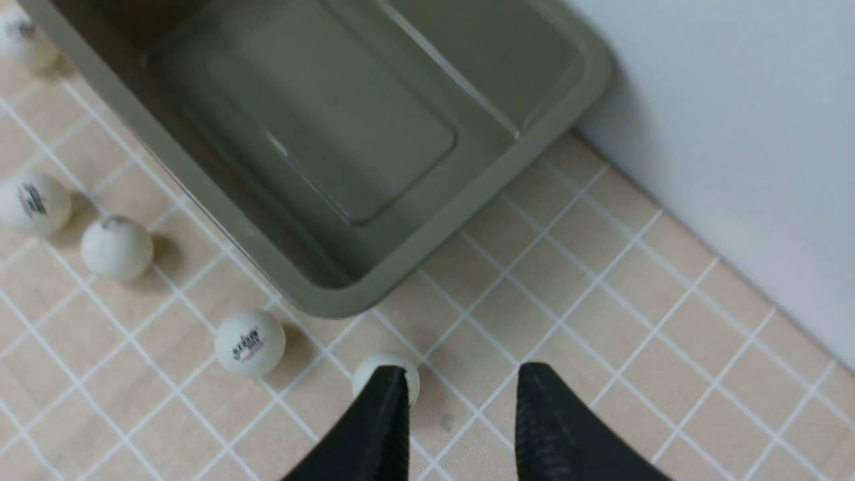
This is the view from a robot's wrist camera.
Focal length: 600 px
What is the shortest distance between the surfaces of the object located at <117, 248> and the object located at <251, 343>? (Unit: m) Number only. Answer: 0.067
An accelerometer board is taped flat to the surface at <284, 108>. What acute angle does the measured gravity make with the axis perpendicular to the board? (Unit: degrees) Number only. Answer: 1
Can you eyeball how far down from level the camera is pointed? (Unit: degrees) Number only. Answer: 69
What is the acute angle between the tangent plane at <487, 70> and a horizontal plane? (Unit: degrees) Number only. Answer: 82
